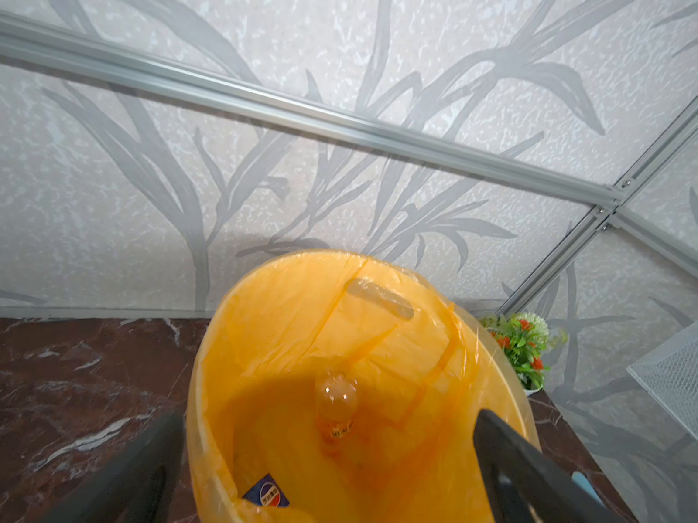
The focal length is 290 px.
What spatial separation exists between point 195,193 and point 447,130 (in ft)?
1.328

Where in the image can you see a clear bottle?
[334, 405]

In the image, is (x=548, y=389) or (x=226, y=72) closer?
(x=226, y=72)

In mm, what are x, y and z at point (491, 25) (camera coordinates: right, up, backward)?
(187, 292, -400)

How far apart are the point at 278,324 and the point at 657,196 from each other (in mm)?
770

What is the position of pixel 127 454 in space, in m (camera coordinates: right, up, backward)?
(-0.056, -0.045, -0.070)

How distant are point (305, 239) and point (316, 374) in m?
0.225

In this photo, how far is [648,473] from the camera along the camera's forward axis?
0.612m

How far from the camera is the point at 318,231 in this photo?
53.8 cm

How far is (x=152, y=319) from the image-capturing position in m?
0.505

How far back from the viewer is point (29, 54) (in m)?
0.267

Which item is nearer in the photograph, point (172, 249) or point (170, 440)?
point (170, 440)

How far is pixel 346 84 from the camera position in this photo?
1.295 feet

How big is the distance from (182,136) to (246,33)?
0.144 m

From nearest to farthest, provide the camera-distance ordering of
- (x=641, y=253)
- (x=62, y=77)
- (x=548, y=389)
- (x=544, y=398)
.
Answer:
(x=62, y=77)
(x=641, y=253)
(x=544, y=398)
(x=548, y=389)

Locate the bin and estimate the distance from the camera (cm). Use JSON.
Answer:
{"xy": [201, 385], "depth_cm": 17.7}

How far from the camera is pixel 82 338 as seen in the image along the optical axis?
1.450 ft

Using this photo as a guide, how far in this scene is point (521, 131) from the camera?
52.3cm

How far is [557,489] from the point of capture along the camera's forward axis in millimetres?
65
